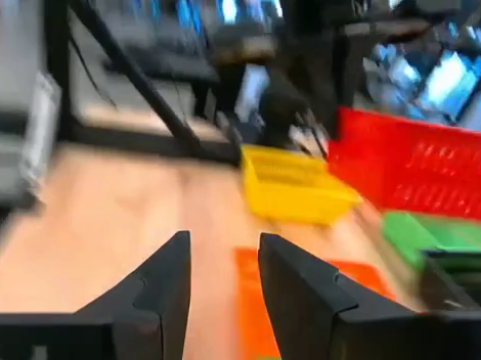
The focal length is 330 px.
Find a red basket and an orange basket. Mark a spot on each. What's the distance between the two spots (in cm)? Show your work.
Red basket: at (428, 168), depth ≈ 18.6 cm
Orange basket: at (259, 351), depth ≈ 29.9 cm
Gap in the image plane ≈ 17.7 cm
Depth gap = 29.9 - 18.6 = 11.3 cm
Straight-line distance = √(gap in the image plane² + depth gap²) = √(17.7² + 11.3²) = 21.0 cm
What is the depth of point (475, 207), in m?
0.19
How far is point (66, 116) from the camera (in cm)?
51.7
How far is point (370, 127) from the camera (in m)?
0.21
